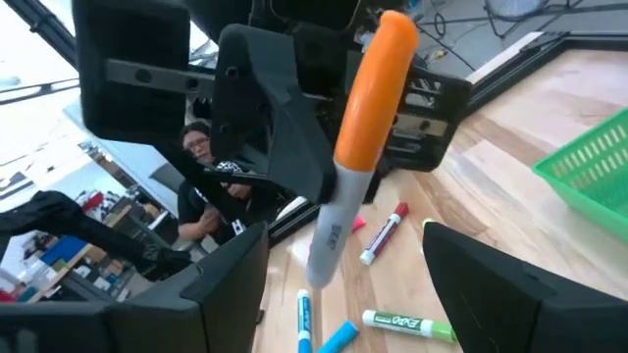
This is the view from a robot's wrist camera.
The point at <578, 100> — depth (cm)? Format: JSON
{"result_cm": 46.2}
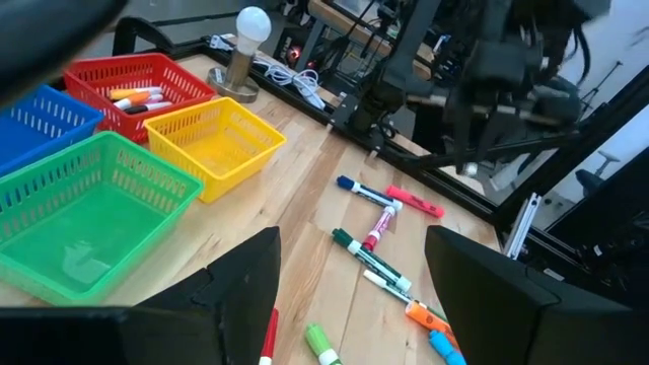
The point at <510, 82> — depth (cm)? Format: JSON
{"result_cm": 32.7}
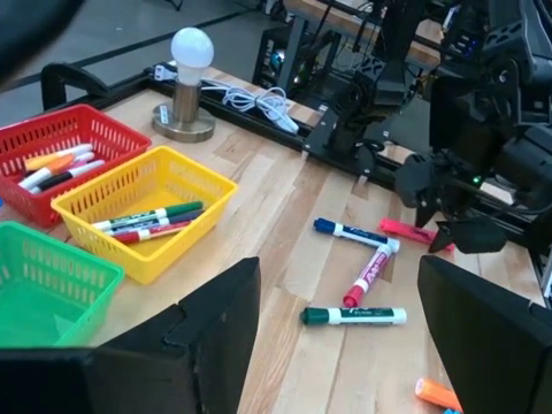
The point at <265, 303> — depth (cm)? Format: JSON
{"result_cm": 39.2}
